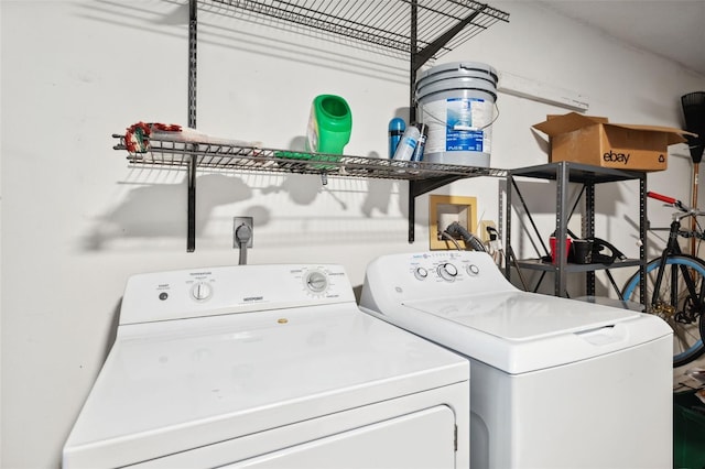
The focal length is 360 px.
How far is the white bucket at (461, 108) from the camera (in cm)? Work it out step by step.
Opposite edges: (456, 62), (456, 165)
Real span ≈ 37.3 cm
Span in pixels = 165 - 62 = 103 px
Distance from the camera = focal length * real span / span in pixels = 360 * 37.3 / 103 = 130.4 cm
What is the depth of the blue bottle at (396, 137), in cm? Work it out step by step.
Opposite edges: (404, 119), (388, 156)
Real span ≈ 15.3 cm
Span in pixels = sqrt((404 - 388)^2 + (156 - 119)^2) = 40 px
Distance from the camera = focal length * real span / span in pixels = 360 * 15.3 / 40 = 137.7 cm
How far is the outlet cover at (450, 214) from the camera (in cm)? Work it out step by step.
Opposite edges: (452, 195), (452, 249)
Real span ≈ 26.0 cm
Span in pixels = 249 - 195 = 54 px
Distance from the camera = focal length * real span / span in pixels = 360 * 26.0 / 54 = 173.3 cm
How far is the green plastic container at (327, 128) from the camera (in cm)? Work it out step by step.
Opposite edges: (329, 94), (330, 155)
Real span ≈ 18.1 cm
Span in pixels = sqrt((330 - 329)^2 + (155 - 94)^2) = 61 px
Distance from the camera = focal length * real span / span in pixels = 360 * 18.1 / 61 = 106.8 cm
